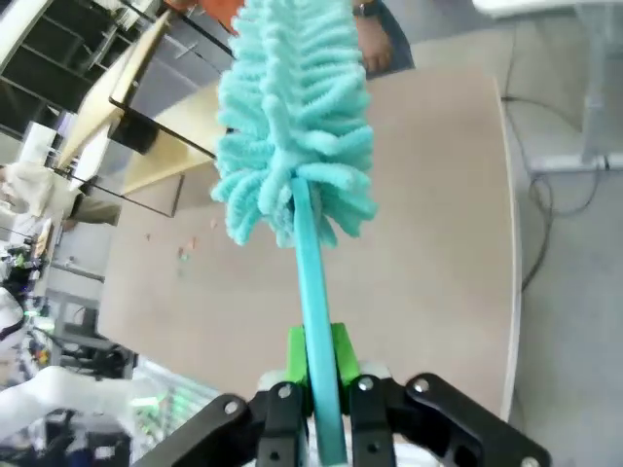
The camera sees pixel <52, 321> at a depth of 1.84 m.
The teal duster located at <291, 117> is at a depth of 0.15 m.
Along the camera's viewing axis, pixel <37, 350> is 1.92 m out.
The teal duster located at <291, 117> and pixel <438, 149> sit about 0.39 m from each other.
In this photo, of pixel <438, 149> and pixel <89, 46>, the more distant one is pixel <89, 46>.
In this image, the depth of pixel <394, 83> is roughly 0.57 m.
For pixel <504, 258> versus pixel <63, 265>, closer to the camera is pixel <504, 258>.
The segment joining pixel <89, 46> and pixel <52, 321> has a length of 5.33 m.
